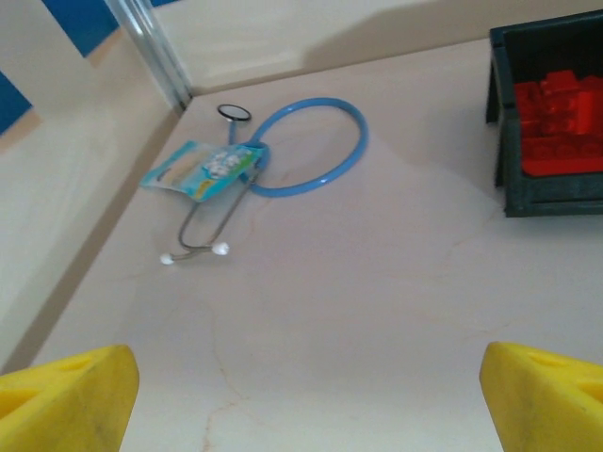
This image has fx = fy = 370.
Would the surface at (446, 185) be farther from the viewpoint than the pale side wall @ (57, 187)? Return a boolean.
False
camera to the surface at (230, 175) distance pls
Close to 37.8 centimetres.
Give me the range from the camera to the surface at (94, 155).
I'd estimate 47.1 centimetres.
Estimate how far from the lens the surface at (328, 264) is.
Somewhere near 31.0 centimetres.
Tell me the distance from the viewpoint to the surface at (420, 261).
28.7 centimetres.
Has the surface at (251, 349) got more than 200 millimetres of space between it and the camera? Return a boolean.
True
